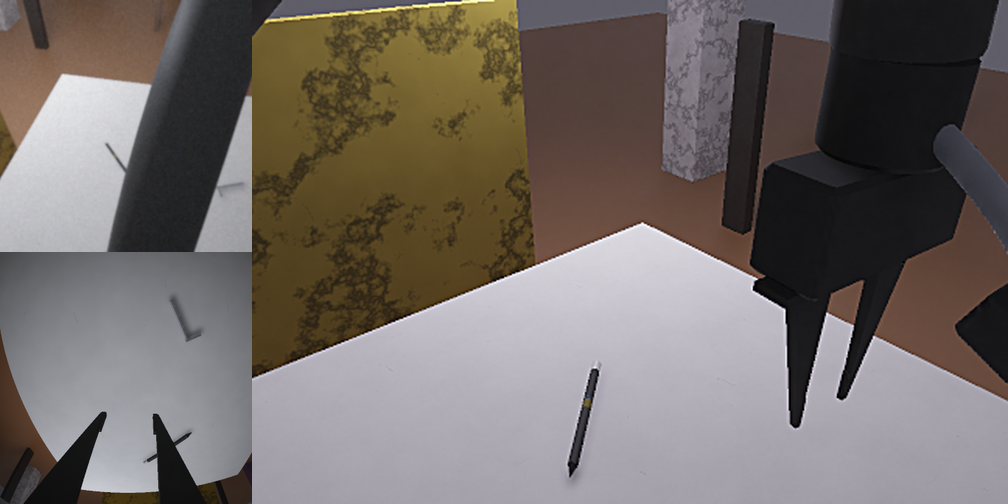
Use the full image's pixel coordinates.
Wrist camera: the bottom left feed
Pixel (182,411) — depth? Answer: 24 centimetres
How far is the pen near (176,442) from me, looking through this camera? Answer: 26 centimetres
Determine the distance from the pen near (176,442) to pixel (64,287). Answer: 32 centimetres
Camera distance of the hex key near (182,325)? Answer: 18 centimetres
